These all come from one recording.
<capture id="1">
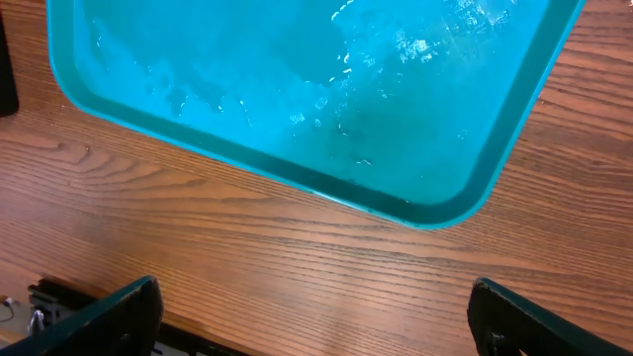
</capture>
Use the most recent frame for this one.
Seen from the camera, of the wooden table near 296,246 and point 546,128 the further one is the wooden table near 296,246.
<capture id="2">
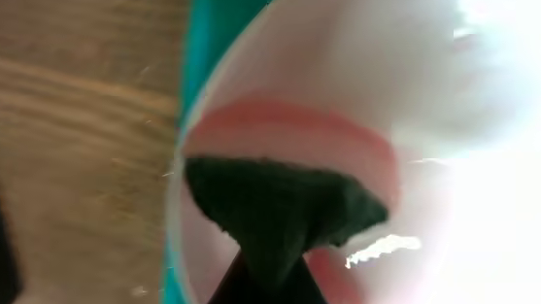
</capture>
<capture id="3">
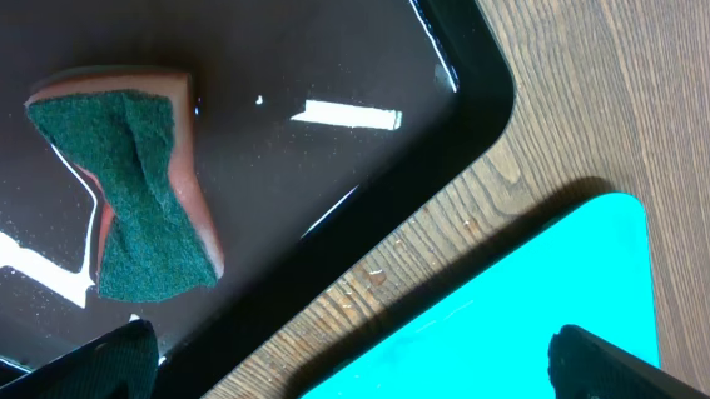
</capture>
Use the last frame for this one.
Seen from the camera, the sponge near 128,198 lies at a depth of 0.153 m.
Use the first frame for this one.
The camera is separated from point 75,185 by 0.368 m.
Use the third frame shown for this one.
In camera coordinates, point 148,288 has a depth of 0.172 m.
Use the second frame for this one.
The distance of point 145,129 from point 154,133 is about 0.004 m.
